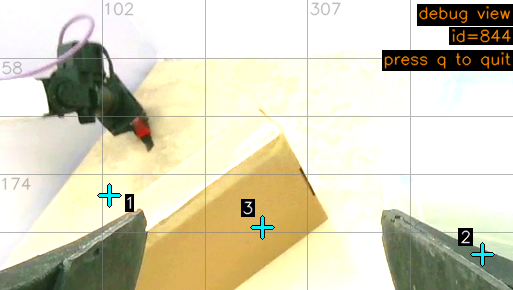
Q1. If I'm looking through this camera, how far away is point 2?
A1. approximately 9.5cm

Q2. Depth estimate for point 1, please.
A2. approximately 76.9cm

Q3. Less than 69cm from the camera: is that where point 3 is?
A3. yes

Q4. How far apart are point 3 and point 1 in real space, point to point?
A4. approximately 39.5cm

